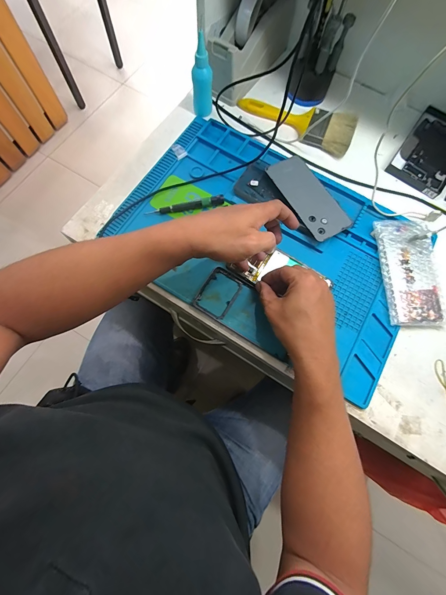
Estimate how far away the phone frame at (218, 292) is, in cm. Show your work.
Edges: (231, 272), (204, 313)
Real size across the view ≈ 7.4 cm
Apparent size = sqrt((231 - 204)^2 + (313 - 272)^2) = 49 px
Focal length ≈ 270 px
Distance from the camera = focal length * real size / apparent size = 270 * 7.4 / 49 = 40.8 cm
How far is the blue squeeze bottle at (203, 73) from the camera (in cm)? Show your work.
Edges: (202, 30), (201, 117)
Real size across the view ≈ 14.8 cm
Apparent size = sqrt((202 - 201)^2 + (117 - 30)^2) = 87 px
Distance from the camera = focal length * real size / apparent size = 270 * 14.8 / 87 = 45.9 cm
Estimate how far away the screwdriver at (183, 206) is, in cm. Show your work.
Edges: (152, 212), (224, 197)
Real size across the view ≈ 12.1 cm
Apparent size = sqrt((224 - 152)^2 + (212 - 197)^2) = 74 px
Distance from the camera = focal length * real size / apparent size = 270 * 12.1 / 74 = 44.1 cm
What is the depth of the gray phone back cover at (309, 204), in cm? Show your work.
Edges: (279, 161), (337, 234)
Real size across the view ≈ 15.4 cm
Apparent size = sqrt((337 - 279)^2 + (234 - 161)^2) = 93 px
Distance from the camera = focal length * real size / apparent size = 270 * 15.4 / 93 = 44.7 cm
